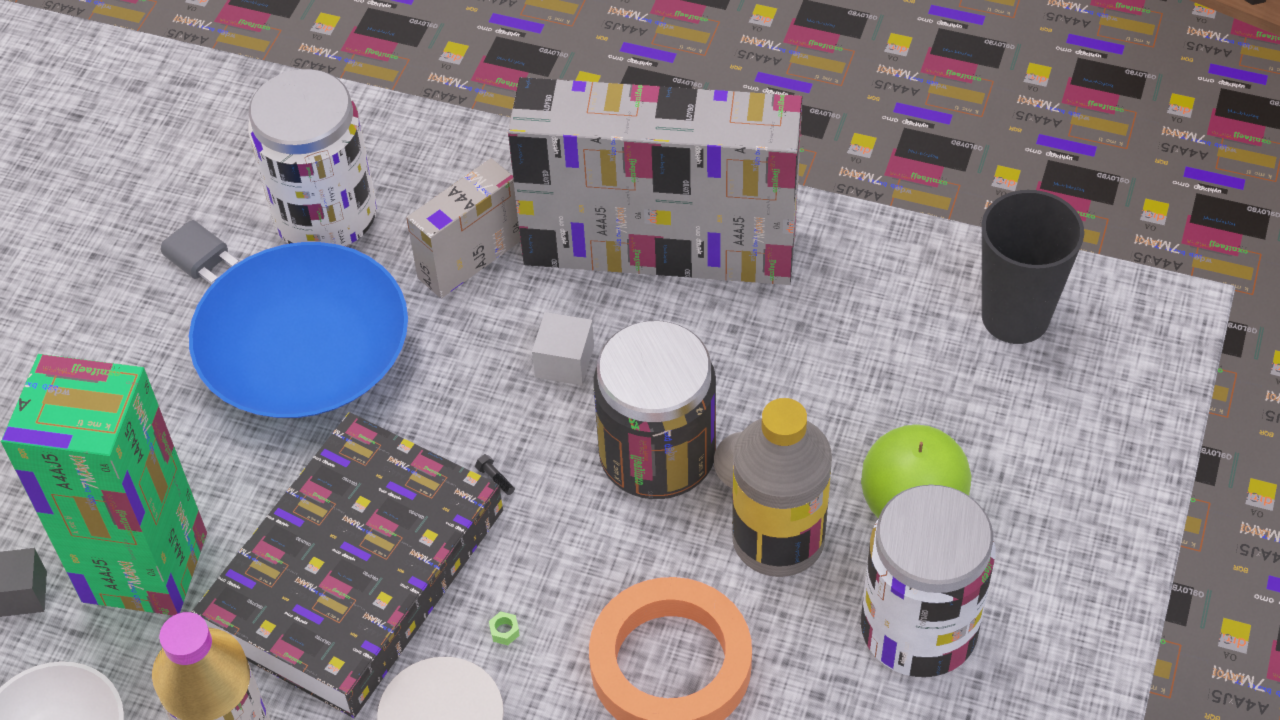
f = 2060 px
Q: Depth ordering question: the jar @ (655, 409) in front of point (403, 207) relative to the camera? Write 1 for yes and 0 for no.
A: 1
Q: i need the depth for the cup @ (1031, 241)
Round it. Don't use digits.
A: one hundred fifty-seven centimetres
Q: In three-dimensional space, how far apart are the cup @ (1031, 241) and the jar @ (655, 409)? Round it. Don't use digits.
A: thirty-five centimetres
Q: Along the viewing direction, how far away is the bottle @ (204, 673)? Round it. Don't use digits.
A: one hundred twenty-nine centimetres
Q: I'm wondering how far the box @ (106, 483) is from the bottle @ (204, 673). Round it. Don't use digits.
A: fourteen centimetres
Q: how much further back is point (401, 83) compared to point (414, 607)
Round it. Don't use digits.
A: one hundred twenty-one centimetres
